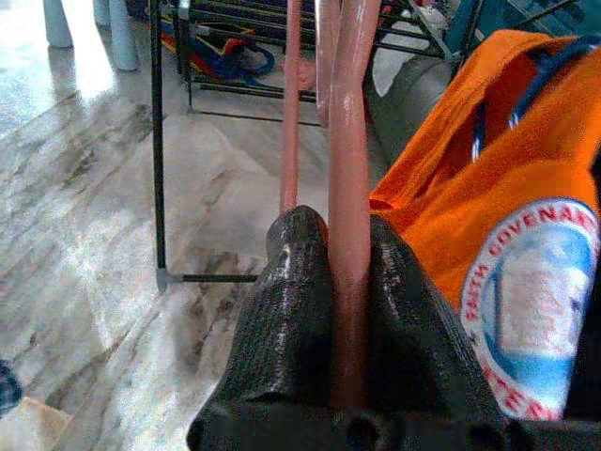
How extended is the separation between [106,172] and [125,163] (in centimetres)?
5.6

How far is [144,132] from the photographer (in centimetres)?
110.7

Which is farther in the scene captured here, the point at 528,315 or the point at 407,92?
the point at 407,92

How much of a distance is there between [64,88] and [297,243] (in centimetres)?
137.2

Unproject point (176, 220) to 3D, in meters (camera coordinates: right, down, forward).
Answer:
(-0.312, 0.003, 0.935)

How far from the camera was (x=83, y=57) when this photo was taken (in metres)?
1.27

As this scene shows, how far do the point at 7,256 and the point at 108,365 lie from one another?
337 mm

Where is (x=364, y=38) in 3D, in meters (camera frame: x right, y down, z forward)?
(0.013, -0.038, 0.080)

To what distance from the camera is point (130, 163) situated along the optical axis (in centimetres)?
102.0

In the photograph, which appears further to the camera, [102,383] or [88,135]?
[88,135]

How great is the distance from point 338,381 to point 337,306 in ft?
0.04

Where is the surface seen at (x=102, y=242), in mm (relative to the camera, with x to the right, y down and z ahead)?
(-453, 54, 855)

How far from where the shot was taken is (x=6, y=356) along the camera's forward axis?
67.5 centimetres

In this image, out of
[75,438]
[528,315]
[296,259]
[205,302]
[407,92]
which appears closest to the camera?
[296,259]

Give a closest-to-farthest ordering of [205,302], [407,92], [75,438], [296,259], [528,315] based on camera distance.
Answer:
[296,259] < [528,315] < [75,438] < [205,302] < [407,92]

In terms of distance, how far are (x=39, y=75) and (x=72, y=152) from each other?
0.38 meters

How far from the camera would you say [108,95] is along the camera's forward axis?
117.9cm

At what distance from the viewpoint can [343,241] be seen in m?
0.07

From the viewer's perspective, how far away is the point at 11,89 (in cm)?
111.0

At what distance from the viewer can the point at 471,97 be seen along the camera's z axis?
281 mm

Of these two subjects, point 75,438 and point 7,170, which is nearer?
point 75,438

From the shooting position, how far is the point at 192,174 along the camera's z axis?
1041 millimetres

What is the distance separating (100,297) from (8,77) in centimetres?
83.6
